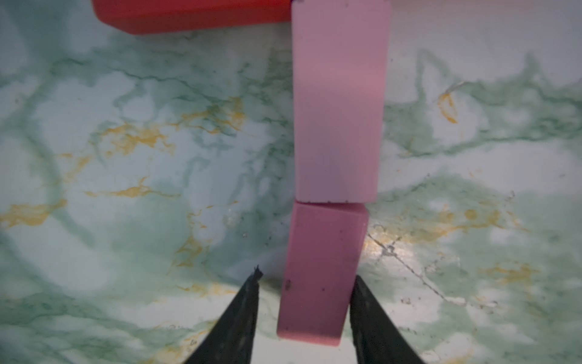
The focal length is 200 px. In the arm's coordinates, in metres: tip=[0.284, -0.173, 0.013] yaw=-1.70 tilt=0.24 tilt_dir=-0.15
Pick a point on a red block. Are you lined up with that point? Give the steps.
Red block: at (189, 14)
Going straight down, the gripper lands at: (301, 286)
Offset right in the picture: about -0.034 m
Offset up in the picture: about 0.101 m
Picture right, in the arm's axes = (cos(yaw), sin(yaw)) = (cos(-1.70), sin(-1.70)) = (-0.129, -0.992)
Picture up, in the arm's axes = (-sin(yaw), cos(yaw)) = (0.992, -0.129)
Move = offset right * picture right + offset up * picture up = -0.034 * (-0.129, -0.992) + 0.101 * (0.992, -0.129) = (0.105, 0.021) m
Goal = tip + move = (0.284, -0.173) + (0.105, 0.021) = (0.389, -0.152) m
Length of the move = sqrt(0.105^2 + 0.021^2) = 0.107 m
Lined up (within 0.02 m)? 0.107 >= 0.02, so no
